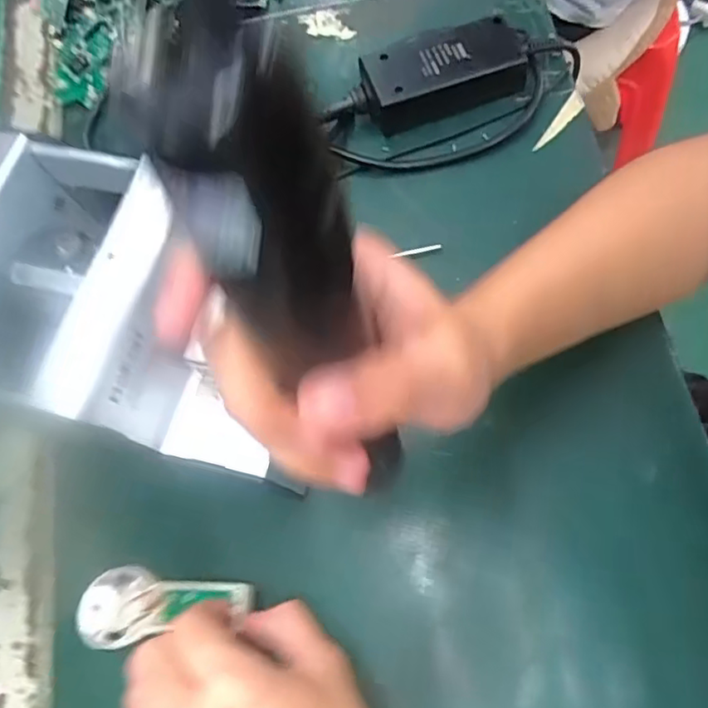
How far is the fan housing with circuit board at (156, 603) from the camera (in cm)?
31.9
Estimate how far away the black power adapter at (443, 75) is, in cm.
43.7
